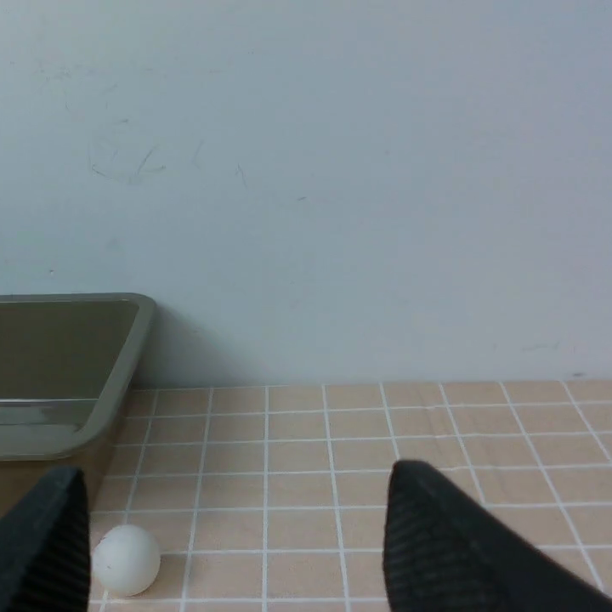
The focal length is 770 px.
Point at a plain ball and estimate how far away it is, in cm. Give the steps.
Position in the image: (127, 549)
Endpoints: (101, 540), (153, 580)
Span in the image = sqrt((153 - 101)^2 + (580 - 540)^2) = 66 px
True span ≈ 3.9 cm
Distance from the camera = focal length * true span / span in the image = 770 * 3.9 / 66 = 45.5 cm
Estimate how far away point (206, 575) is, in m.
0.47
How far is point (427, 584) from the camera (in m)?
0.10
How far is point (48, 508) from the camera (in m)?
0.10
